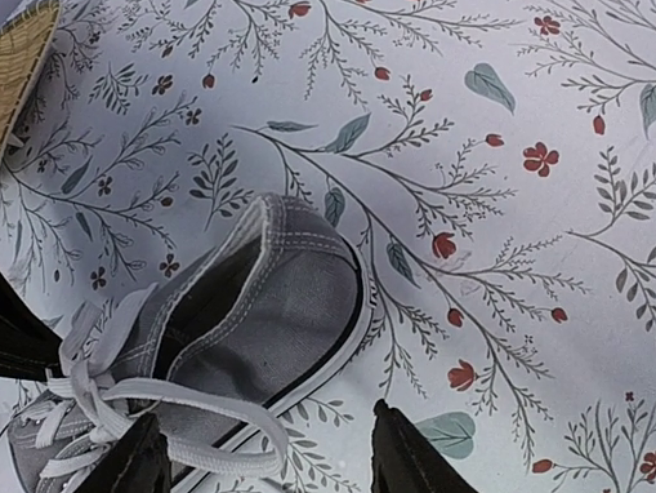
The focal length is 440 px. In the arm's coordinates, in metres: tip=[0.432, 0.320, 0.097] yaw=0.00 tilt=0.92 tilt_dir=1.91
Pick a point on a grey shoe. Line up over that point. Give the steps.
Grey shoe: at (251, 329)
Going straight down, the gripper lands at: (356, 409)
Gap right in the image ≈ -0.027 m
Gap up in the image ≈ 0.033 m
Image right, in the arm's axes = (cos(yaw), sin(yaw)) = (cos(0.00), sin(0.00)) = (1.000, 0.000)
Image up, in the arm's axes = (-sin(yaw), cos(yaw)) = (0.000, 1.000)
Move = gap right × image right + gap up × image up = -0.027 × (1.000, 0.000) + 0.033 × (0.000, 1.000) = (-0.027, 0.033) m
Goal = tip + move = (0.432, 0.320) + (-0.027, 0.033) = (0.405, 0.353) m
Distance to move = √((-0.027)² + 0.033²) = 0.043 m
Lined up already (within 0.02 m)? 0.043 ≥ 0.02, so no
